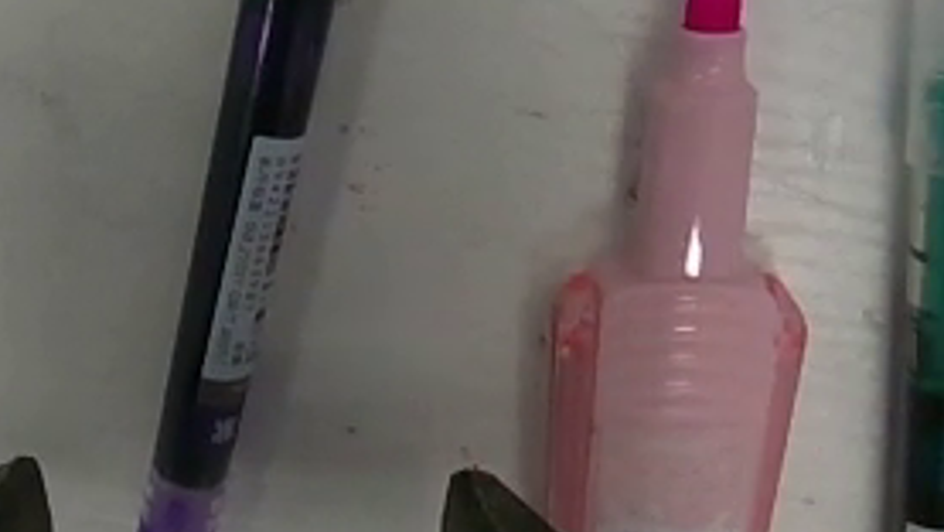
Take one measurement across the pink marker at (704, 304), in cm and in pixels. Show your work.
Physical size: about 2.5 cm
Edges: (575, 279), (802, 323)
Size in pixels = sqrt((802 - 575)^2 + (323 - 279)^2) = 231 px
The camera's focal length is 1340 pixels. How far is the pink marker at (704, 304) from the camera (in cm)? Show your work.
Distance = focal length * physical size / size in pixels = 1340 * 2.5 / 231 = 14.5 cm
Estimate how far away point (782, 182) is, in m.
0.14
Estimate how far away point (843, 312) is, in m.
0.15
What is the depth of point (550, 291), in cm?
15.4
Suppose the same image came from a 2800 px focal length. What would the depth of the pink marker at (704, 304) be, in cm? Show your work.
Distance = focal length * physical size / size in pixels = 2800 * 2.5 / 231 = 30.3 cm
